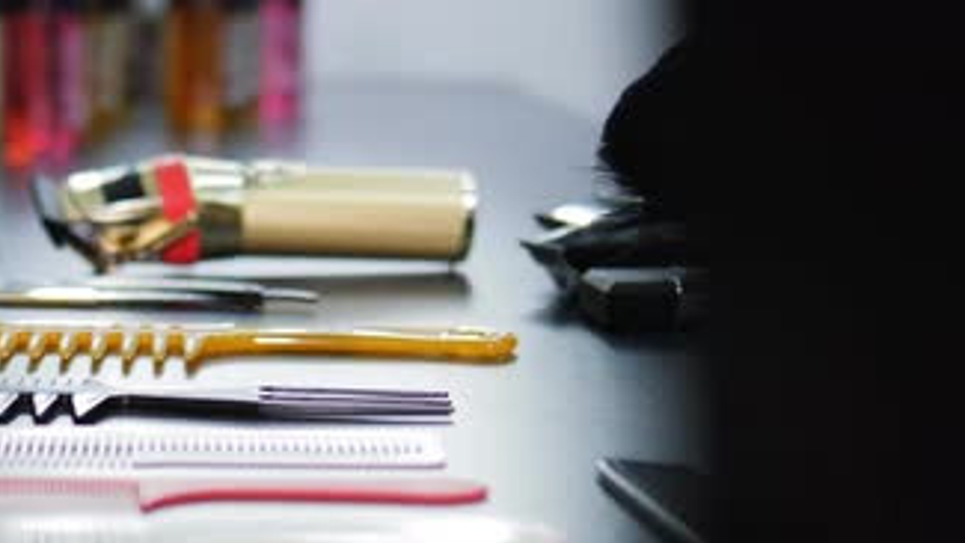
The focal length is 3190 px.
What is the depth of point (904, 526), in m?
0.624
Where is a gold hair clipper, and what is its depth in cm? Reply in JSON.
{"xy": [256, 209], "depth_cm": 112.7}
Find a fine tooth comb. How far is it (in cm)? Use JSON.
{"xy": [93, 538], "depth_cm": 74.1}
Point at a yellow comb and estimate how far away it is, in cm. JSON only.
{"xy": [144, 342], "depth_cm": 97.2}
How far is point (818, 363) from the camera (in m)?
0.636
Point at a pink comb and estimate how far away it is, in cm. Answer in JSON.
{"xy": [93, 494], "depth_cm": 80.5}
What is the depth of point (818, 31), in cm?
62.2
